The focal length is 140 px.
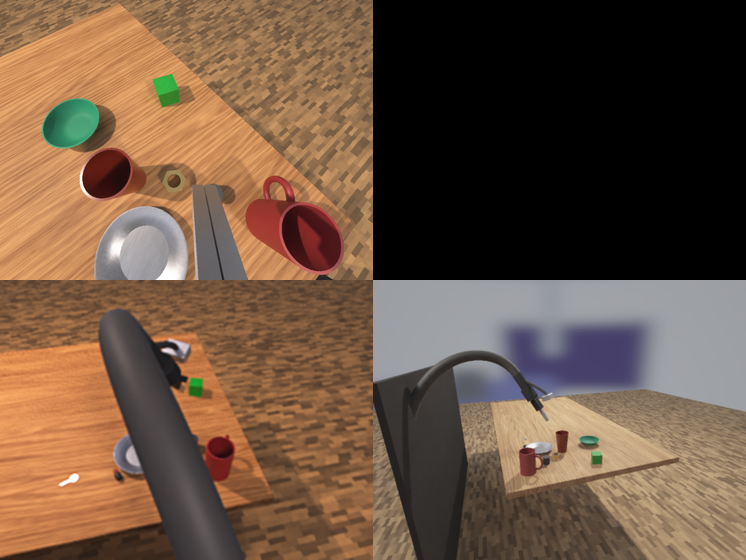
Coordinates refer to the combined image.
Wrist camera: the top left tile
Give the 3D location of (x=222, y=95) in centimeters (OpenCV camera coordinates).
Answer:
(28.4, -35.3, 114.5)

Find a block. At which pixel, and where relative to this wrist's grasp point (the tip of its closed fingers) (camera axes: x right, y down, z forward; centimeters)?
(166, 89), offset (-5.2, -13.9, 21.9)

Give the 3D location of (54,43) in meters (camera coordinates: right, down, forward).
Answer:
(-0.385, -0.281, 0.422)

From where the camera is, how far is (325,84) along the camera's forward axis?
1171 mm

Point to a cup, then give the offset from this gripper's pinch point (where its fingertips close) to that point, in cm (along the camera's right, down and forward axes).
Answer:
[110, 175], offset (-13.9, 2.7, 16.0)

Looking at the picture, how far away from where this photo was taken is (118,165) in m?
0.25

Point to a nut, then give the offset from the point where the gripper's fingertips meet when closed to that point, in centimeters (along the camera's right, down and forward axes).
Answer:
(168, 175), offset (-4.4, 3.4, 18.3)

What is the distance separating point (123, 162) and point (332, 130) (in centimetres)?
140.2

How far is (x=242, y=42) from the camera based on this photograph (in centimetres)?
134.3

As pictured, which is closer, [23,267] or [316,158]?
[23,267]

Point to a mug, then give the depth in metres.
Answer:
[298,230], 0.224 metres

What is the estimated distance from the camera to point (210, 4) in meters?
1.54

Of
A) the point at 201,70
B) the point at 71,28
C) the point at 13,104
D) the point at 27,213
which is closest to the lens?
the point at 27,213

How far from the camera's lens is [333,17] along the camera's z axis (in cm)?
145.2

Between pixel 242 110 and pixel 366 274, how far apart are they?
1.12 metres

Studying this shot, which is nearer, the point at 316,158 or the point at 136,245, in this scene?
the point at 136,245

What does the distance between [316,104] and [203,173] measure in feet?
4.30

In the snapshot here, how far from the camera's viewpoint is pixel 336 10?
4.885 ft

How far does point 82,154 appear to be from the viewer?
0.31 meters

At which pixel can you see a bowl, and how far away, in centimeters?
[70,123], 32.8 centimeters

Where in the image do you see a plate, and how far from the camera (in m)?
[142, 247], 0.247 m

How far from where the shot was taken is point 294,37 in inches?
53.58

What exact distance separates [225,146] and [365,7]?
100.46 inches
